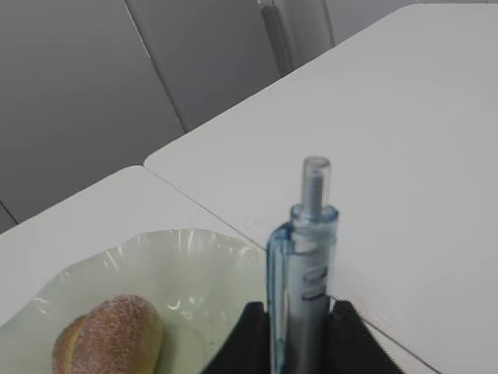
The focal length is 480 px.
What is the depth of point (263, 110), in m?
0.75
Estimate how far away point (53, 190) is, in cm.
107.6
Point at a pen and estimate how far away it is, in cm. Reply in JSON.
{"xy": [303, 278], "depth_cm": 10.6}
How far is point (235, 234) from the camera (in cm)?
49.4
